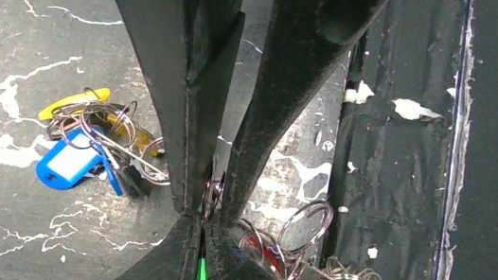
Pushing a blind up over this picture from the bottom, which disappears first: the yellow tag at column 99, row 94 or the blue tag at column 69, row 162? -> the blue tag
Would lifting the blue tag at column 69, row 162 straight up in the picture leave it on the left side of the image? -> yes
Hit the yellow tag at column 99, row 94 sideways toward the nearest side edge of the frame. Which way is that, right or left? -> left
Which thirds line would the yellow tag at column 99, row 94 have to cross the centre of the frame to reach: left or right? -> right
